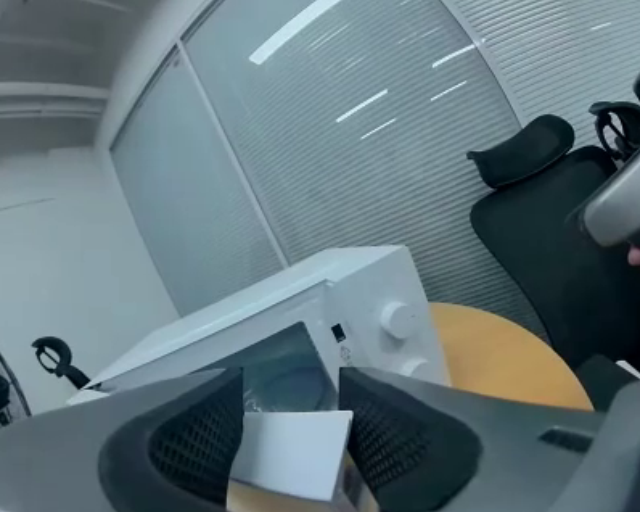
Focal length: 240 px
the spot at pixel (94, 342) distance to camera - 108.7 cm
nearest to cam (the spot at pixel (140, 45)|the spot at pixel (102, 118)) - The spot at pixel (140, 45)
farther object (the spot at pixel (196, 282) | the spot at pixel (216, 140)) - The spot at pixel (196, 282)
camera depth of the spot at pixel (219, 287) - 131.1 cm
